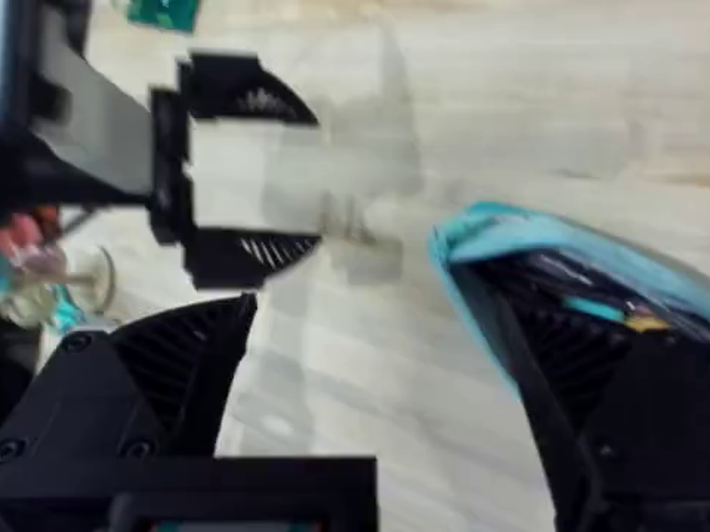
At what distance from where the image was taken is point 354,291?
0.546m

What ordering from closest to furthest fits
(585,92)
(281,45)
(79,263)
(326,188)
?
(585,92) < (326,188) < (281,45) < (79,263)

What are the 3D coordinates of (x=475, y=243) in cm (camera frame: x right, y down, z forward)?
(8.5, -1.6, 37.8)

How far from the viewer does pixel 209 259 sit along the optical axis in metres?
0.382

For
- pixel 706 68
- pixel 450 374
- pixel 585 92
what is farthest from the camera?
pixel 450 374

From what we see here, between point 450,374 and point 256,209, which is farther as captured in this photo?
point 256,209

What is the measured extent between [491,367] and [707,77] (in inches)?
10.62

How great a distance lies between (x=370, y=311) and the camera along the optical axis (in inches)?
20.96

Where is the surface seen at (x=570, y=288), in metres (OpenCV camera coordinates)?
(0.155, 0.016, 0.386)

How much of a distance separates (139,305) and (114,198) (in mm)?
412

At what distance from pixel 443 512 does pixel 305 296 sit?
249mm

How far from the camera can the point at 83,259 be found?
2.723 feet

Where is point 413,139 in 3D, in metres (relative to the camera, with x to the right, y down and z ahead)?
(0.056, -0.120, 0.511)

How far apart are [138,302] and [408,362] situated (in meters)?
0.434

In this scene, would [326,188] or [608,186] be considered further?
[326,188]

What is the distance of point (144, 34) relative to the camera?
2.567 ft

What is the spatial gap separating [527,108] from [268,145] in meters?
0.302

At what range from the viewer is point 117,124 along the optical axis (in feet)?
1.102

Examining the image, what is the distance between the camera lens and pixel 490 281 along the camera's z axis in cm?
40.8

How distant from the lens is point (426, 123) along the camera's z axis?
19.85 inches

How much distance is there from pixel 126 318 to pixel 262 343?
269 mm

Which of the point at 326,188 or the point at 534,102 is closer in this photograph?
the point at 534,102

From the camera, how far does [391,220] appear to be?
0.523 m
